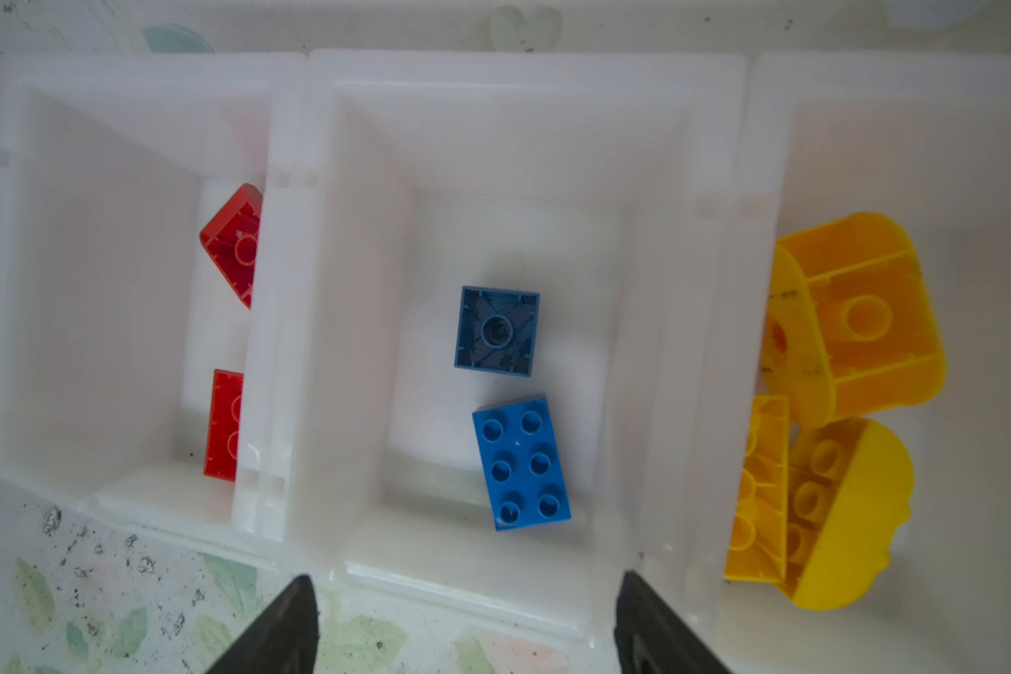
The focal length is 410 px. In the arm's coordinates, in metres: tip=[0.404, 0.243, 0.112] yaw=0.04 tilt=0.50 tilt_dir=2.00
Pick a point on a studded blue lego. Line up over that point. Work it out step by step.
Studded blue lego: at (515, 429)
Where the gripper would land: (506, 488)
Offset right in the image ~ 0.004 m
Offset up in the image ~ 0.022 m
Image right, in the arm's axes = (cos(yaw), sin(yaw)) = (cos(0.04), sin(0.04)) = (0.999, 0.040)
Image up, in the arm's axes = (-sin(yaw), cos(yaw)) = (-0.040, 0.999)
Move = offset right * image right + offset up * image up = 0.004 * (0.999, 0.040) + 0.022 * (-0.040, 0.999) = (0.003, 0.022) m
New position = tip + move = (0.404, 0.243) + (0.003, 0.022) = (0.407, 0.265) m
Distance to move = sqrt(0.003**2 + 0.022**2) = 0.022 m
Lined up to begin with (within 0.02 m)? 0.022 >= 0.02, so no
